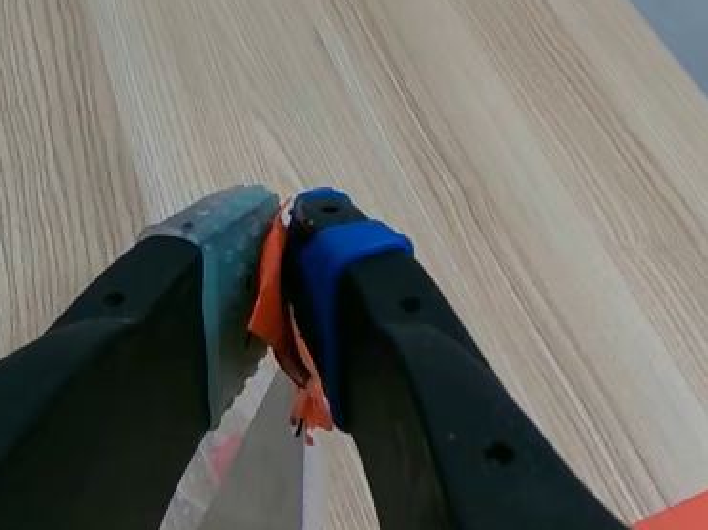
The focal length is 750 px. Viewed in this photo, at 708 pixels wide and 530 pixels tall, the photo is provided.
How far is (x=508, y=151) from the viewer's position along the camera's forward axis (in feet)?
1.519

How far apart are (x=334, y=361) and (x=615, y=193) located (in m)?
0.395

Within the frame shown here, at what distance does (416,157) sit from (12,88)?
24.0 centimetres

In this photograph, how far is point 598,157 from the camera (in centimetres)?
47.4

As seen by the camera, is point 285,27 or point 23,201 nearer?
point 23,201

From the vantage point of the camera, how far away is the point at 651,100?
508mm

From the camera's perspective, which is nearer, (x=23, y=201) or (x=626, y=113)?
(x=23, y=201)

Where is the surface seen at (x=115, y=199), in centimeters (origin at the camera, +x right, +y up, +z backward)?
(-12.8, 3.6, -40.1)

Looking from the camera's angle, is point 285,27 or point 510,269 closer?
point 510,269

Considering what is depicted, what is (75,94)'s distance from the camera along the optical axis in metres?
0.430

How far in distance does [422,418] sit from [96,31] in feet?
1.473

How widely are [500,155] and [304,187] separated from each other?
0.416ft

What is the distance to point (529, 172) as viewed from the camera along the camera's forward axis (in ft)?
1.502

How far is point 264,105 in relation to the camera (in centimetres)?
44.8

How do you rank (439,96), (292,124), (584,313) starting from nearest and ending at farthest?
(584,313)
(292,124)
(439,96)

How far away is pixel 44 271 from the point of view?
37.4 cm

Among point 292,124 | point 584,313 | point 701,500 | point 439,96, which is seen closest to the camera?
point 701,500

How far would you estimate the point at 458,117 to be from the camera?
47.0 centimetres

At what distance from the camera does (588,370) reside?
39.8 cm

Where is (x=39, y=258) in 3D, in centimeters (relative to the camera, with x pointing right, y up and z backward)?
(-15.9, 0.4, -37.7)

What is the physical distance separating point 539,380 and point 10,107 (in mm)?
328

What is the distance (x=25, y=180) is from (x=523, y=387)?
0.284m

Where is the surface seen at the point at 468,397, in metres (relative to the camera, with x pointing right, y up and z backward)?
(0.011, -0.013, -0.073)
